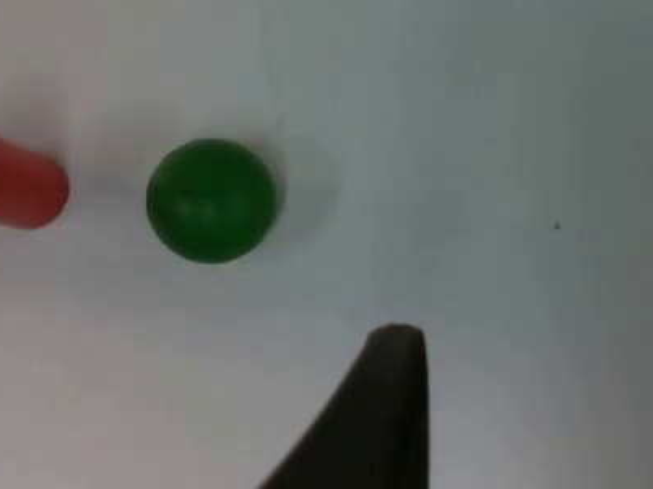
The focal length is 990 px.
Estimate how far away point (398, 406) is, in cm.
9.6
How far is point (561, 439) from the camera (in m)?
0.345
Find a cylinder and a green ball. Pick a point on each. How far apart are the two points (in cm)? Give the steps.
Cylinder: pixel (7, 184), depth: about 33.0 cm
Green ball: pixel (213, 189), depth: about 33.5 cm
Difference in the image plane: about 6.6 cm
Depth difference = 33.5 - 33.0 = 0.5 cm
Straight-line distance = sqrt(difference in the image plane^2 + depth difference^2) = sqrt(6.6^2 + 0.5^2) = 6.6 cm
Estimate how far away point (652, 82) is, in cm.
37.4
